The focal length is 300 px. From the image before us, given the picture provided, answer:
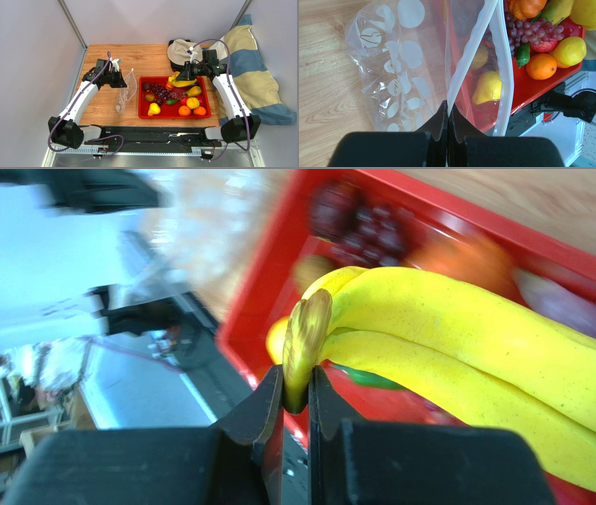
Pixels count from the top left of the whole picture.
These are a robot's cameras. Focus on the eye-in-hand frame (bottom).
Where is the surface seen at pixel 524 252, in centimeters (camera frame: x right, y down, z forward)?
(17.8, -6.4, 23.0)

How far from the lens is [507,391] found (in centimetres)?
15.2

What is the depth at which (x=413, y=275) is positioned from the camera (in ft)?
0.519

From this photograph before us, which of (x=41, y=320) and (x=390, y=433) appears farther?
(x=41, y=320)

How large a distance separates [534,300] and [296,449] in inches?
13.97

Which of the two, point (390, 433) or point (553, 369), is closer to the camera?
point (390, 433)

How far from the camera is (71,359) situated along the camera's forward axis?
0.942m

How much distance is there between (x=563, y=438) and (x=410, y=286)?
100 mm

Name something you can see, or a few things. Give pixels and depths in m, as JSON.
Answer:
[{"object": "stem", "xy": [304, 341], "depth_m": 0.112}]

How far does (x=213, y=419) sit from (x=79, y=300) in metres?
0.315

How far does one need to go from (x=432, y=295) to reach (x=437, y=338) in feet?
0.075

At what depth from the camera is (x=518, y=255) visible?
246 mm

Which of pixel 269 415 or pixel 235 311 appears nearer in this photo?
pixel 269 415

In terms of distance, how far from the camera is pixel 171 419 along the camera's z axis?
2.228 feet

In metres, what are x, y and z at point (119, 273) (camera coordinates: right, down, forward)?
(-0.474, -0.169, 0.808)

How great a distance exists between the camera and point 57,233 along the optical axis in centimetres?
68.7

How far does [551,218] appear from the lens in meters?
0.271

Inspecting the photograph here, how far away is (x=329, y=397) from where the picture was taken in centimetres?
9.9
